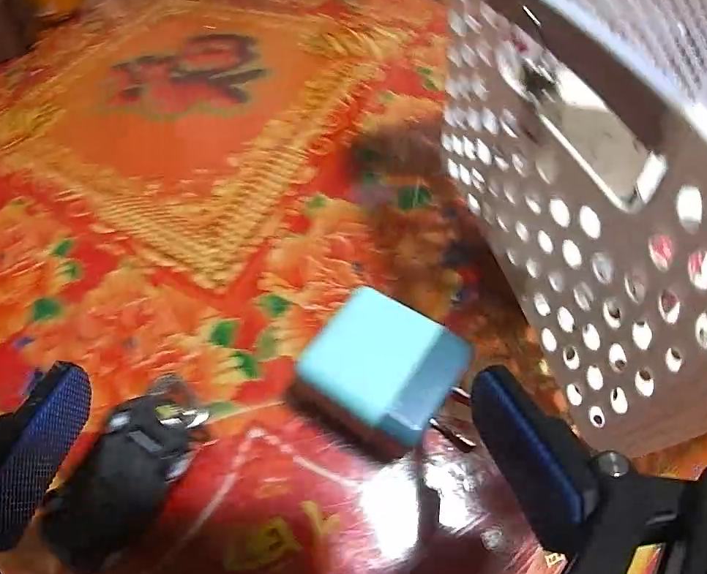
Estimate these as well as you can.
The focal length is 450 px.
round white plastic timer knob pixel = Can't see any round white plastic timer knob.
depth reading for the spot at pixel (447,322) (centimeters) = 18.7
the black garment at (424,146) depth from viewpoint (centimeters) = Not found.
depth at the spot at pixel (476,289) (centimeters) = 19.6
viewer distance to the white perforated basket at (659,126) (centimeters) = 7.2
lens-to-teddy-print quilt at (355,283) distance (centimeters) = Not in this picture.
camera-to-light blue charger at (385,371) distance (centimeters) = 13.7
